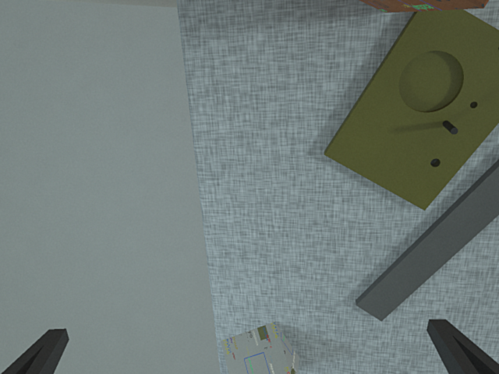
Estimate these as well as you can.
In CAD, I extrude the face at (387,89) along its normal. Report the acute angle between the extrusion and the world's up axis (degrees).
0
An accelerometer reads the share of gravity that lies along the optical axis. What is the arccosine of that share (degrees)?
26
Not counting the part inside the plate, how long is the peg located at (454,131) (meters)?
0.02
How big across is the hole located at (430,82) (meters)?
0.04
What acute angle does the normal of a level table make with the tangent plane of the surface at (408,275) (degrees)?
90
